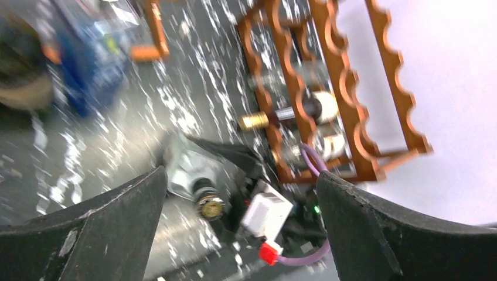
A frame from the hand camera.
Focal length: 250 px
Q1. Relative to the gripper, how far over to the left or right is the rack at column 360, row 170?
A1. right: 209 millimeters

